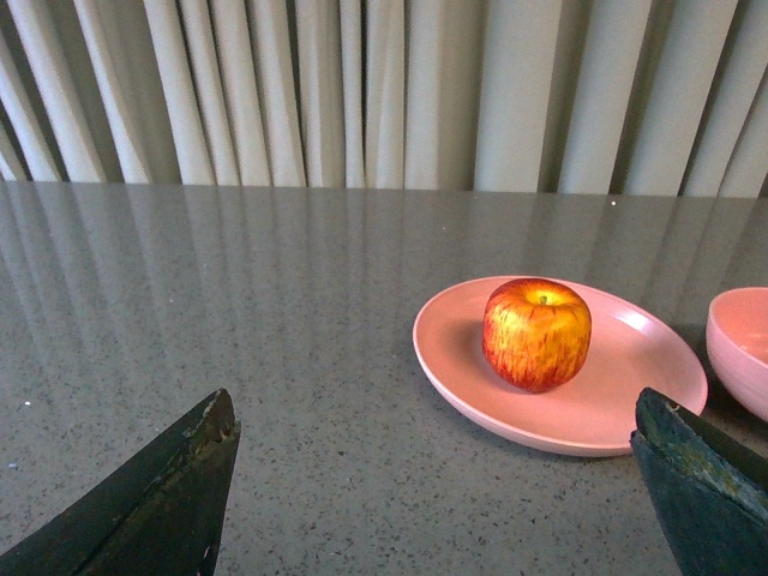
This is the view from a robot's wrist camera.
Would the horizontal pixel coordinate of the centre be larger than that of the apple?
No.
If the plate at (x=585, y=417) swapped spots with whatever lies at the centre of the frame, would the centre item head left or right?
Right.
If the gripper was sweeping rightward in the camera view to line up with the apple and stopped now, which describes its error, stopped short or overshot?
Stopped short.
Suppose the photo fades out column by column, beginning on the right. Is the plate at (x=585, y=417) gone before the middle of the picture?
Yes.
